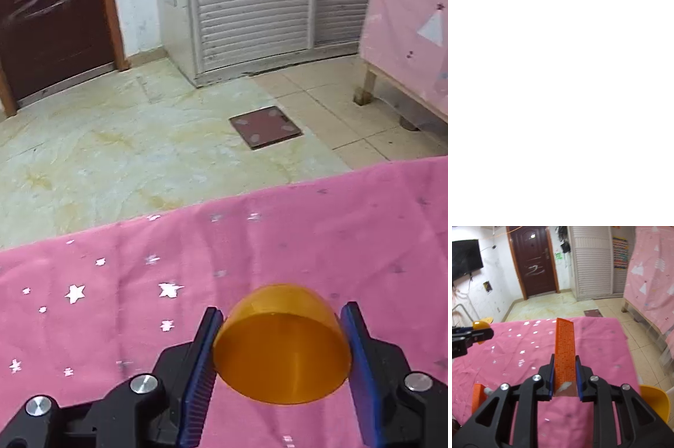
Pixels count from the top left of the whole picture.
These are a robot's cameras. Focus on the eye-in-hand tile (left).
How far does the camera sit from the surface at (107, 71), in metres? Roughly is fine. It's about 2.20 metres away.
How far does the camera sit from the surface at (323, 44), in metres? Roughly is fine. It's about 2.04 metres away.
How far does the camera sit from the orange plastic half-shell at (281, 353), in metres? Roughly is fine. It's about 0.10 metres away.
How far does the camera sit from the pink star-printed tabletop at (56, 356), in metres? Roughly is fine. It's about 0.22 metres away.
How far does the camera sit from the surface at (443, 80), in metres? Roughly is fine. It's about 1.15 metres away.
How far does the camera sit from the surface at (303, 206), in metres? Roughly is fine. It's about 0.29 metres away.
